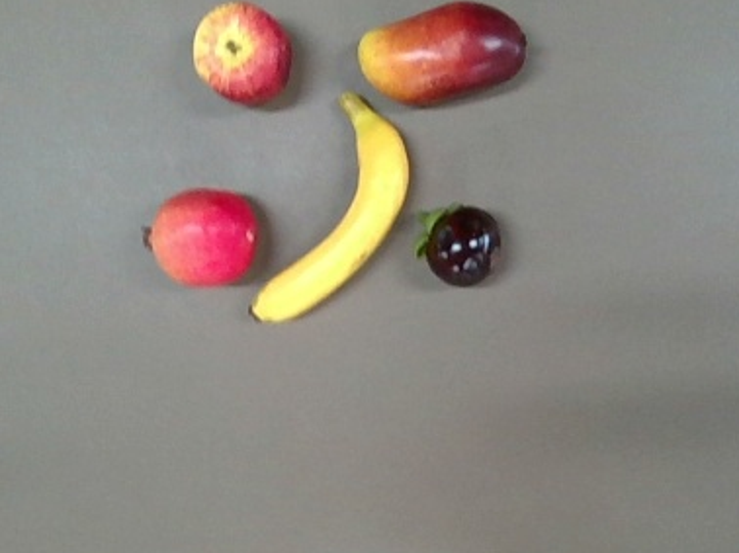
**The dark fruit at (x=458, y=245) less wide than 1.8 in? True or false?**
False

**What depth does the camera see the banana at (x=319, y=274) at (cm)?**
Close to 59 cm.

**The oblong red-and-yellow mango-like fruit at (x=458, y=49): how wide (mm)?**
Something like 64 mm.

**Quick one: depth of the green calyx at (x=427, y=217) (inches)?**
23 in.

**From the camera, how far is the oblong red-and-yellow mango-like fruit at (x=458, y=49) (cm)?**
Looks like 54 cm.

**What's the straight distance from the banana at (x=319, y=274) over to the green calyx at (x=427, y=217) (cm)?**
My estimate is 9 cm.

